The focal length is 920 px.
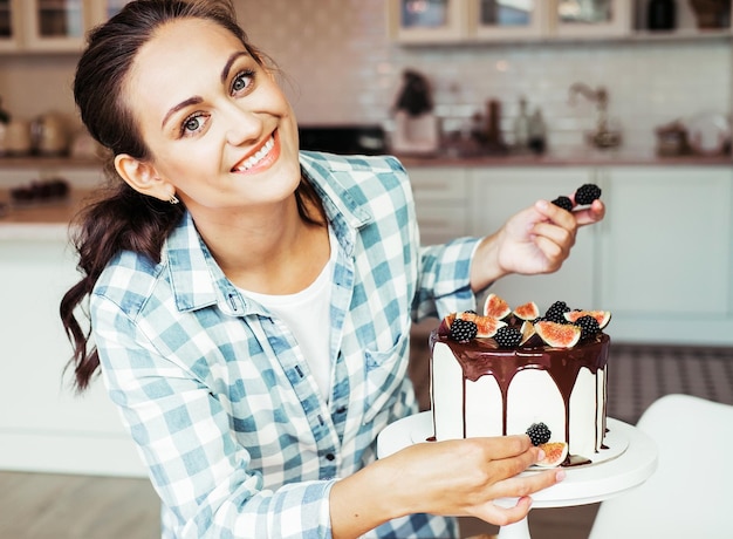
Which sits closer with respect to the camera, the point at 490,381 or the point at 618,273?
the point at 490,381

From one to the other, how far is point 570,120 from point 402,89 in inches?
38.6

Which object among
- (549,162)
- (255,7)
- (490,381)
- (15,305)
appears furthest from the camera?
(255,7)

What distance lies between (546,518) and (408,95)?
9.95 ft

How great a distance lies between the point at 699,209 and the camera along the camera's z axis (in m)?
4.59

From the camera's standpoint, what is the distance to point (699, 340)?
4723 mm

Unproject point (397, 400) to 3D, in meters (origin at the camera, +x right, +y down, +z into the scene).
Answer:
(0.05, 0.23, 1.61)

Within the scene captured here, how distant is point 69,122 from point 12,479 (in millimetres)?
3170

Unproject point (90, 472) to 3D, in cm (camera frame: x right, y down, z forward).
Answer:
(-98, 72, 328)

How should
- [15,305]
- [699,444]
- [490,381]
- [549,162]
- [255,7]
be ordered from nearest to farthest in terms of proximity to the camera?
[490,381] < [699,444] < [15,305] < [549,162] < [255,7]

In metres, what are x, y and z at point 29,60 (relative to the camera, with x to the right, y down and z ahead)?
(-2.17, -1.35, 5.96)

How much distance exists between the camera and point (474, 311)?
57.8 inches

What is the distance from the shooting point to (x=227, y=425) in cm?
125

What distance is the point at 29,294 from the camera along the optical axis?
10.2 feet

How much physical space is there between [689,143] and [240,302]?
411 cm

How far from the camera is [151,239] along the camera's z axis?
1352 millimetres

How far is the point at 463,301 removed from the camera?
1612mm

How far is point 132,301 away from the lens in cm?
127

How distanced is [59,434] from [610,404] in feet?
7.15

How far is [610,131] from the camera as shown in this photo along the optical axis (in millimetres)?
5145

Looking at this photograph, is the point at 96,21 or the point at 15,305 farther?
the point at 96,21

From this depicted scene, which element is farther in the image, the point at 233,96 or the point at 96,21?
the point at 96,21

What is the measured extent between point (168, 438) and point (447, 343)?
38 centimetres
